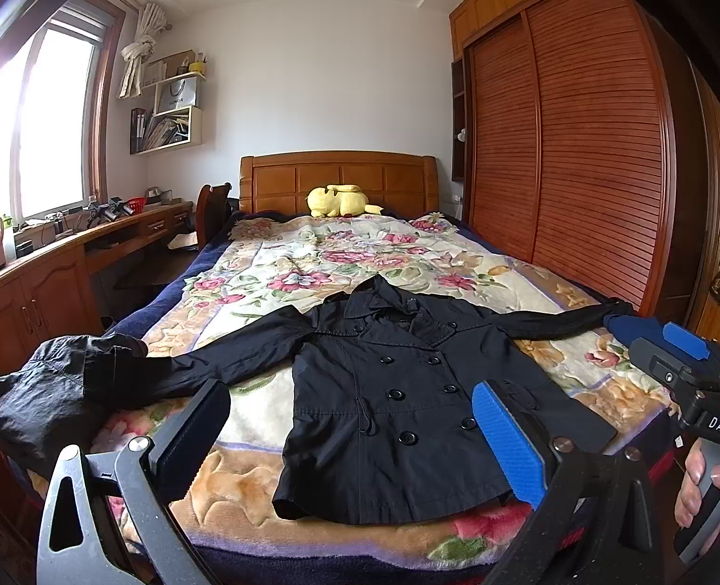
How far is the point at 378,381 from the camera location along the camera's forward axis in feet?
1.485

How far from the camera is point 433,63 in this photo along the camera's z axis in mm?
1646

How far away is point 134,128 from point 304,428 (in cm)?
223.9

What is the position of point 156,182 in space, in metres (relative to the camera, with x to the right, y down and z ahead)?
(-1.553, -0.866, 1.731)

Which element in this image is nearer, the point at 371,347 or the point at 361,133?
the point at 371,347

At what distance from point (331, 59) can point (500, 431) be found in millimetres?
2295

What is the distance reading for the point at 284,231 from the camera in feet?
5.085

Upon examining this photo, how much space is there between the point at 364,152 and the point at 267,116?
741 mm

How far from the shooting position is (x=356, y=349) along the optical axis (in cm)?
53.8

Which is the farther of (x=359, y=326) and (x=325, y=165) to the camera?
(x=325, y=165)

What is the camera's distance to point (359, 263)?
1.089m

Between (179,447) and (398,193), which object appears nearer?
(179,447)

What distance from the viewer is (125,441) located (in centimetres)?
27.7

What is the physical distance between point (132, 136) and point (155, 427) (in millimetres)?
2098

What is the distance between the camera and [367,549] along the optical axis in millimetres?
196

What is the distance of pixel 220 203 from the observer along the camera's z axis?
1423 mm

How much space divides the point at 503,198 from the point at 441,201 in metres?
0.750

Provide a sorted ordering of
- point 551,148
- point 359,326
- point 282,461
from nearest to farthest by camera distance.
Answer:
point 282,461 < point 359,326 < point 551,148

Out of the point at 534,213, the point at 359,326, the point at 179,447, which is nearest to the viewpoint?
the point at 179,447

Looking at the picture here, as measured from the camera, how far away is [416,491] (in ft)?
0.837

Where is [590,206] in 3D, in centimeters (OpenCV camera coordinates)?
(83.9, -32.1, 78.2)

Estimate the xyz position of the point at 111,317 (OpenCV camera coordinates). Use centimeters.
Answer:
(-122.3, 11.3, 104.7)

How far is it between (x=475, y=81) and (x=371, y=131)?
32.42 inches
